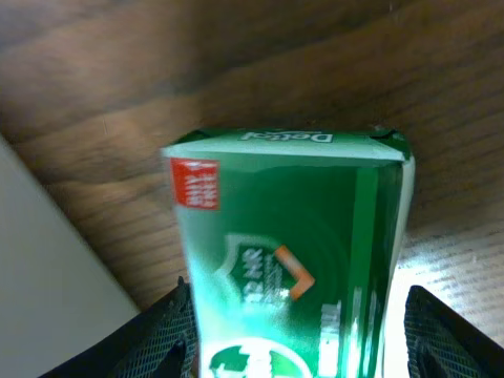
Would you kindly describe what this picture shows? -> A shiny green Dettol pack with a small red label lies on a brown wood-grain surface, with a plain grey object at the left and two dark gripper fingertips at the bottom.
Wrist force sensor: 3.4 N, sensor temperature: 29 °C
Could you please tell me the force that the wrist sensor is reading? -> The wrist force sensor reads 3.4 N.
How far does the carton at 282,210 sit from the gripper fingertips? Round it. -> 4 cm
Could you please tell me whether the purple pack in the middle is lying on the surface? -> The pack in the middle is lying on the surface, but it is green rather than purple.
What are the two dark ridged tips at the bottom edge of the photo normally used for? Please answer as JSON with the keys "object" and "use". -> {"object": "gripper fingertips", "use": "grasping and holding objects"}
